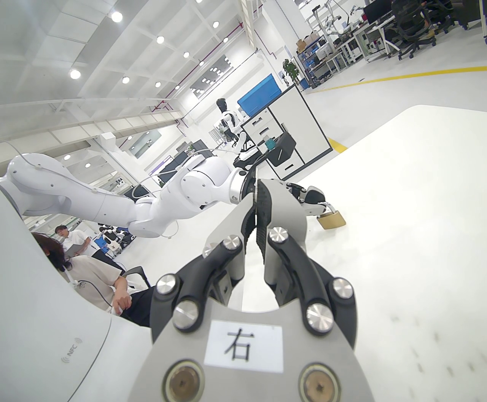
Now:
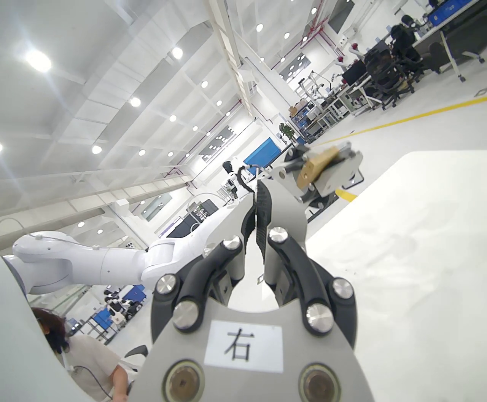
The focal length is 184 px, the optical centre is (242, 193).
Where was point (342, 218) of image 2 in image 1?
[333, 165]
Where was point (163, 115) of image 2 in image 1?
[149, 34]
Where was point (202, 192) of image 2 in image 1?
[193, 131]
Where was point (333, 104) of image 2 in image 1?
[347, 43]
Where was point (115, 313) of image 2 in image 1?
[110, 242]
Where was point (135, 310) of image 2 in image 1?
[130, 240]
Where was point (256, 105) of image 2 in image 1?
[259, 32]
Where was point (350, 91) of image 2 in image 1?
[369, 30]
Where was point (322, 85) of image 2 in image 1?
[338, 17]
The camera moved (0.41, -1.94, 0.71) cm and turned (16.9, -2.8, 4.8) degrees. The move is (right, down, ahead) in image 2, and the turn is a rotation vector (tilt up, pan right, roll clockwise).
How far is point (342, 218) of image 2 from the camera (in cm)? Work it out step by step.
Match in image 1: (333, 165)
Lens distortion: small
With the camera's turn undone = (333, 165) rotated by (-16.9, 2.8, -4.8) degrees = (343, 212)
Parallax in y = 212 − 218 = -6 px, too small to triangulate
Depth ≈ 51.4 cm
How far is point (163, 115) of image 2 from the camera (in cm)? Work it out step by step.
Match in image 1: (149, 34)
Lens distortion: too large to triangulate
Depth ≈ 518.3 cm
